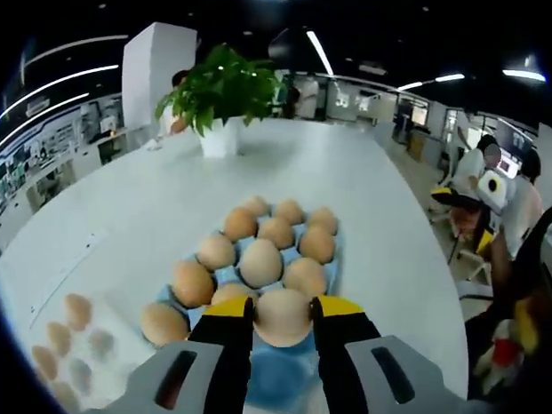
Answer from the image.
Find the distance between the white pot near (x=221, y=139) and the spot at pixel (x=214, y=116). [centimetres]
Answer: 10.0 cm
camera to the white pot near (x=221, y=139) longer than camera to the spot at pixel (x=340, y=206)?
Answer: yes
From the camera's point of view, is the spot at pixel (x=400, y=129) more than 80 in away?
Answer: yes
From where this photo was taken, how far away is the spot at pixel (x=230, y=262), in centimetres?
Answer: 17.6 cm
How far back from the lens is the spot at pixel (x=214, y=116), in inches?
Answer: 17.4 in
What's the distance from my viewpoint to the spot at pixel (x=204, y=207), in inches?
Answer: 12.8 in
